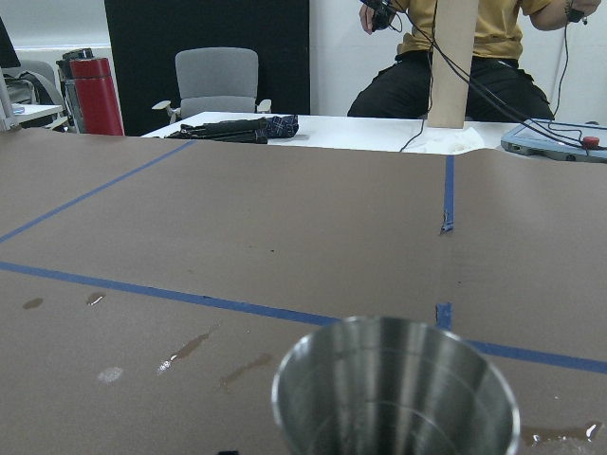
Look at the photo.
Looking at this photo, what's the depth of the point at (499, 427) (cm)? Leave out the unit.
9.2

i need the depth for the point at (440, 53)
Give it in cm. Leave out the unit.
108.2

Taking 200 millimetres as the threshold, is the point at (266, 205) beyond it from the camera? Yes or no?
yes

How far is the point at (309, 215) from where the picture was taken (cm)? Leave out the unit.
45.2

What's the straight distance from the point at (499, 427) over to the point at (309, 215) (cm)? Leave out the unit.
36.6

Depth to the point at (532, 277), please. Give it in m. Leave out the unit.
0.336

